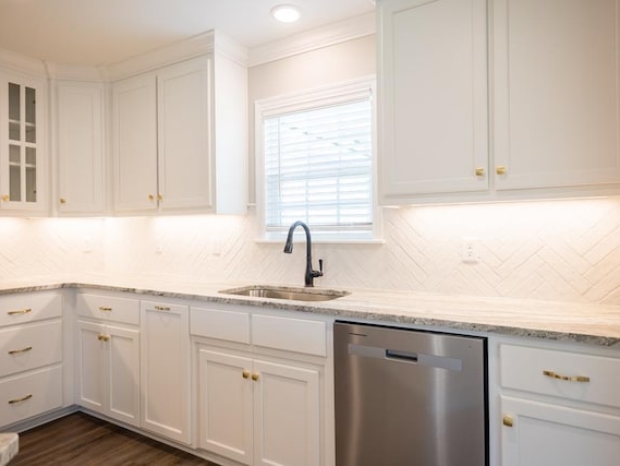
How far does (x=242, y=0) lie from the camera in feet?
7.64

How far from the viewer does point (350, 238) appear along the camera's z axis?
2.62 meters

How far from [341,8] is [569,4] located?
1149 mm

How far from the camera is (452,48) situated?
77.2 inches

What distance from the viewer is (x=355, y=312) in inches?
72.8

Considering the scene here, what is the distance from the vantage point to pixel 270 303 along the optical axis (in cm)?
208

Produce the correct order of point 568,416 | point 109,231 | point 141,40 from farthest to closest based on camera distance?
1. point 109,231
2. point 141,40
3. point 568,416

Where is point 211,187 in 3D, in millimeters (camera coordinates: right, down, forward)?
(-623, -291, 2758)

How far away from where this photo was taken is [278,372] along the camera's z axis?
81.6 inches

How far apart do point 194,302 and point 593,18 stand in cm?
222

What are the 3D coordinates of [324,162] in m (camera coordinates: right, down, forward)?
(0.09, -0.44, 2.72)

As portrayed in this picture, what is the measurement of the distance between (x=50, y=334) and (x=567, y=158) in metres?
3.15

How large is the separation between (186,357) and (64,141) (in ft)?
6.55

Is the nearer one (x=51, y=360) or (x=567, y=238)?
(x=567, y=238)

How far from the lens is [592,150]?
169cm

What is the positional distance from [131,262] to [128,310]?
3.31 ft

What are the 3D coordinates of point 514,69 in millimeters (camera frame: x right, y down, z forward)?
(863, -689, 1824)

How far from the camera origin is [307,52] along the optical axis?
2760 mm

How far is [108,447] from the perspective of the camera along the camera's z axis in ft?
8.44

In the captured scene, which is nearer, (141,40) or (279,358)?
(279,358)

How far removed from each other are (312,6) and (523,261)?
1.74 m

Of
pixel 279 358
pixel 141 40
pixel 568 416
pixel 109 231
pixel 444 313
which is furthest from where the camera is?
pixel 109 231

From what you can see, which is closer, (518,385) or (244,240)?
(518,385)
